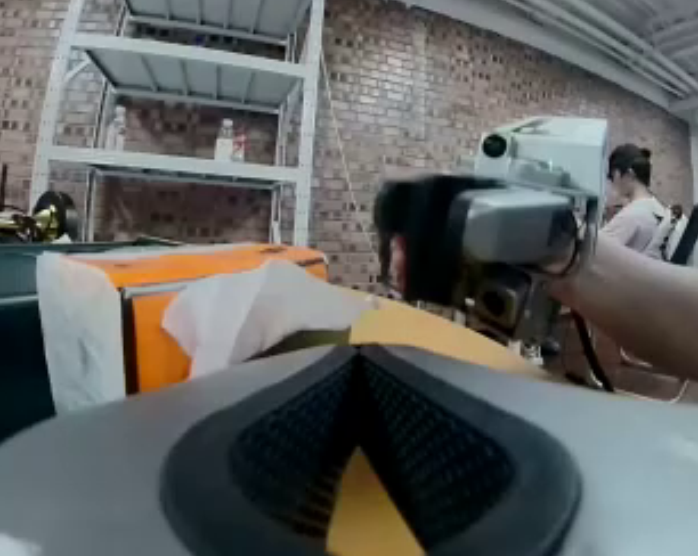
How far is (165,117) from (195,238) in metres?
0.633

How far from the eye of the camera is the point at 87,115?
4.345ft

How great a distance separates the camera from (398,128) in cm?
197.9

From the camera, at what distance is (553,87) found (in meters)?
2.381

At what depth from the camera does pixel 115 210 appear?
1.464 meters

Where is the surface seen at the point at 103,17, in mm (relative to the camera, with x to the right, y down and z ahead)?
(-1325, -1278, 1218)

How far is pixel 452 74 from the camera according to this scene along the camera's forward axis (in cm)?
204.9

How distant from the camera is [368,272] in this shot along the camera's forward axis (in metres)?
2.036

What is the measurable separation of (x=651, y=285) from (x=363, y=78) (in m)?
2.058

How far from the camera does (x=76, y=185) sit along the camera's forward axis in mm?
1355

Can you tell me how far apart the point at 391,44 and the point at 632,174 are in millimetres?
1639

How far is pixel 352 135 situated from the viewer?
190.6cm

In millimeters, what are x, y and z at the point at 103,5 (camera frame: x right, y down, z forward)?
(-1338, -1347, 1198)

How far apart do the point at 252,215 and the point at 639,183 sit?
1997mm

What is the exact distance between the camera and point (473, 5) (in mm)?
1981

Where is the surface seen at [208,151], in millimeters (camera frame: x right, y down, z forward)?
(-716, -611, 1572)
